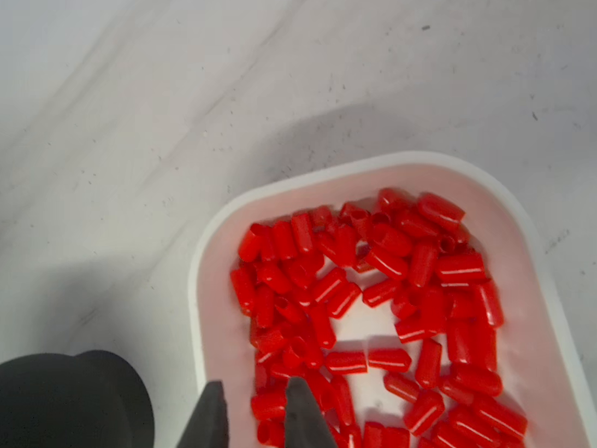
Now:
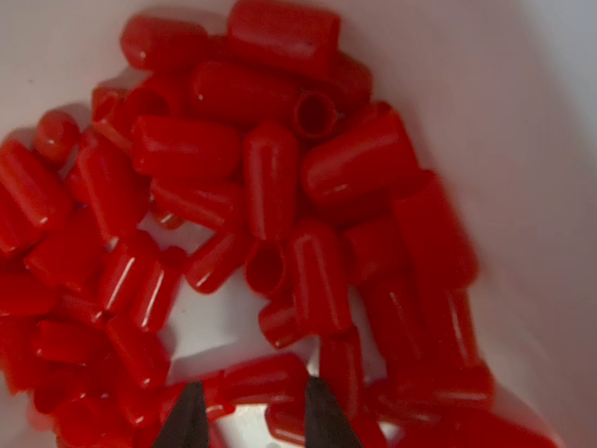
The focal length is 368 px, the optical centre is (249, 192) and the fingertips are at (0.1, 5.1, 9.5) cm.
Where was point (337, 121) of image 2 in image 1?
[455, 248]
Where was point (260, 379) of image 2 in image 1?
[386, 357]
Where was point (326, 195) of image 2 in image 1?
[445, 277]
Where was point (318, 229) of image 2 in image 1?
[437, 289]
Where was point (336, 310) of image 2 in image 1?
[436, 329]
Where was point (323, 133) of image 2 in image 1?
[448, 251]
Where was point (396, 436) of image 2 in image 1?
[448, 406]
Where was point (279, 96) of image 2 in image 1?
[433, 233]
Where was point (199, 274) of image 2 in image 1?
[372, 296]
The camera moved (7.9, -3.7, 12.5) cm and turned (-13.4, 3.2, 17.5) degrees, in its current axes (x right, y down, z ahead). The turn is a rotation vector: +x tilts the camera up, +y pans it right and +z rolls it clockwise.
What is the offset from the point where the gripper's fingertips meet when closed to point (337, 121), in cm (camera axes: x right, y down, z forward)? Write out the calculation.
Same point in image 1: (455, 248)
Lens distortion: small
Corrected for the turn = (455, 248) rotated by (13.4, -3.2, -17.5) degrees = (425, 102)
Parallax in x = 425 - 337 = 88 px
Pixels from centre = 425 - 249 = 176 px
Depth = (focal length * move right - pixels from centre * move ahead) / parallax = (368 * 7.9 - 176 * 12.5) / 88 = (2907.2 - 2200) / 88 = 707.2 / 88 = 8.0 cm
Right of the camera ≈ 1.9 cm
Down from the camera ≈ -1.4 cm
From the fingertips = (right, down, depth) - fingertips = (1.9, -1.4, 8.0) - (0.1, 5.1, 9.5) = (1.8, -6.5, -1.5) cm
Would the fingertips close on that exact spot? no
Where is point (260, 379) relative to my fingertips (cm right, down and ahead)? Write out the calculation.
Same point in image 1: (386, 357)
Lens distortion: small
Corrected for the turn = (386, 357) rotated by (13.4, -3.2, -17.5) degrees = (383, 220)
Parallax in y = 220 - 379 = -159 px
Pixels from centre = 220 - 192 = 28 px
Depth = (focal length * move down - pixels from centre * move ahead) / parallax = (368 * (-3.7) - 28 * 12.5) / (-159) = (-1361.6 - 350) / (-159) = -1711.6 / (-159) = 10.8 cm
Right of the camera ≈ 0.3 cm
Down from the camera ≈ 5.2 cm
From the fingertips = (right, down, depth) - fingertips = (0.3, 5.2, 10.8) - (0.1, 5.1, 9.5) = (0.2, 0.1, 1.3) cm
Would the fingertips close on that exact spot? maybe
